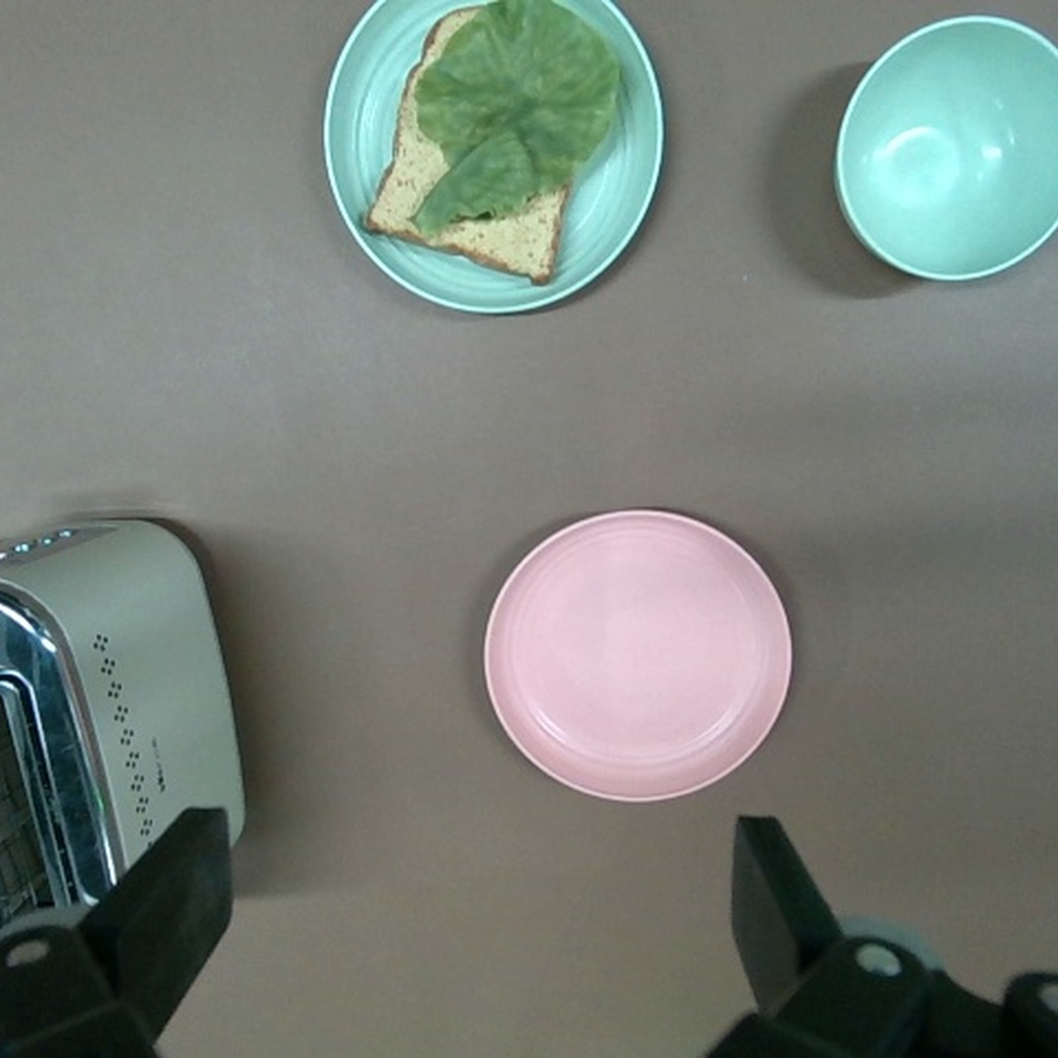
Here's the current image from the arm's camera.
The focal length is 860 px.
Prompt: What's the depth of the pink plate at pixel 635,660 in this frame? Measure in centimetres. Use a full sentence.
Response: The estimated depth of the pink plate at pixel 635,660 from the camera is 57.7 cm.

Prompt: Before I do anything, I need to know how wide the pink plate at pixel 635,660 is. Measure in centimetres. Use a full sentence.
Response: The real width of the pink plate at pixel 635,660 is roughly 20.1 cm.

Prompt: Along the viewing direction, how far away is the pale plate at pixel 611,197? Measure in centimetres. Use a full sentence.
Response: In this image, the depth of the pale plate at pixel 611,197 is roughly 51.2 cm.

